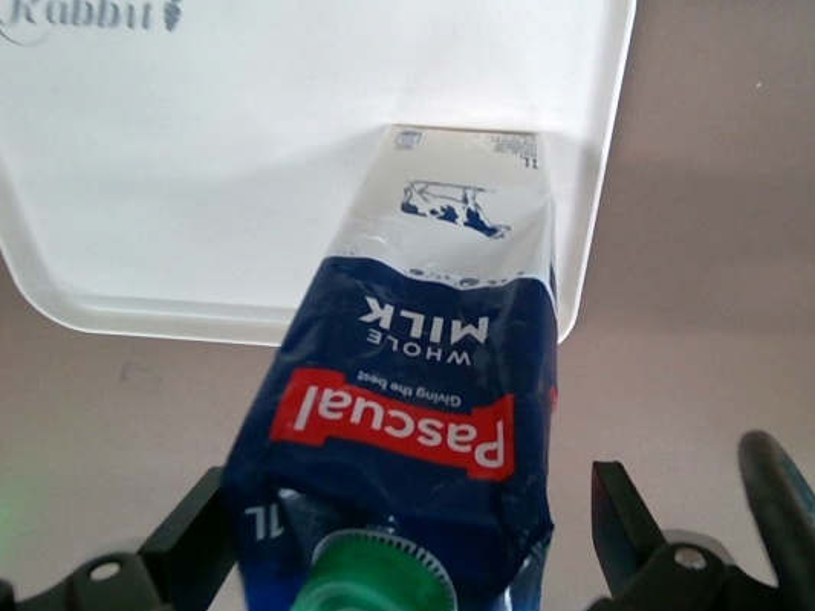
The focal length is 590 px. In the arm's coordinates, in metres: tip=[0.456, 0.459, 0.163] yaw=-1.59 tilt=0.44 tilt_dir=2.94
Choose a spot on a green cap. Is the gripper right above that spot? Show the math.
Green cap: pixel (369, 576)
Spot straight below the gripper: (457, 211)
Error right in the picture ≈ -0.002 m
Error up in the picture ≈ 0.029 m (as if seen from straight overhead; perspective puts the point's pixel below the landing spot)
Picture right, in the arm's axes = (cos(yaw), sin(yaw)) = (cos(-1.59), sin(-1.59)) = (-0.019, -1.000)
Picture up, in the arm's axes = (-sin(yaw), cos(yaw)) = (1.000, -0.019)
Move = error right · picture right + error up · picture up = -0.002 · (-0.019, -1.000) + 0.029 · (1.000, -0.019) = (0.029, 0.001) m
Goal = tip + move = (0.456, 0.459) + (0.029, 0.001) = (0.485, 0.460) m
Distance to move = √(0.029² + 0.001²) = 0.029 m
Lined up (within 0.02 m)? 0.029 ≥ 0.02, so no
